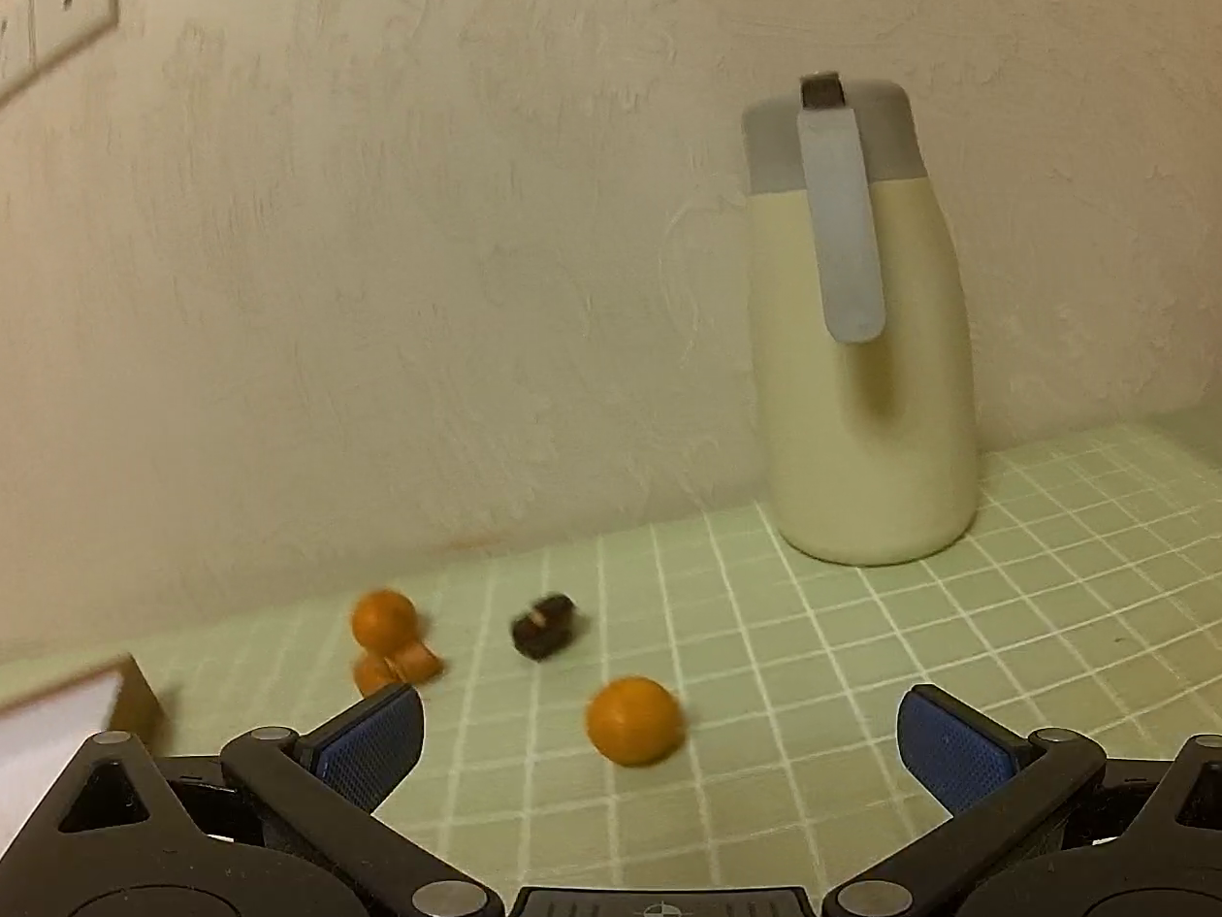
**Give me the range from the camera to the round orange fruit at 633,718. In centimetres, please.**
It's 29.7 cm away.

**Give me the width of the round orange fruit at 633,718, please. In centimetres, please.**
Somewhere near 4.0 cm.

